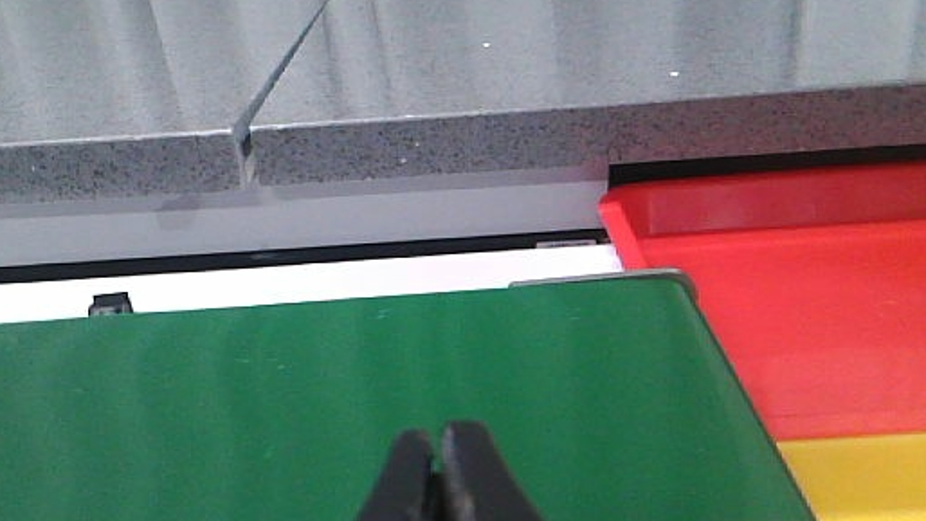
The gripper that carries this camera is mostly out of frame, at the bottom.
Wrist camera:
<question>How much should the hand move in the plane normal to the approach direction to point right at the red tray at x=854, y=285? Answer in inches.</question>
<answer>9.0 in right, 4.7 in down</answer>
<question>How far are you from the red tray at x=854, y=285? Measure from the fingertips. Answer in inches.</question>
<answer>about 17.5 in</answer>
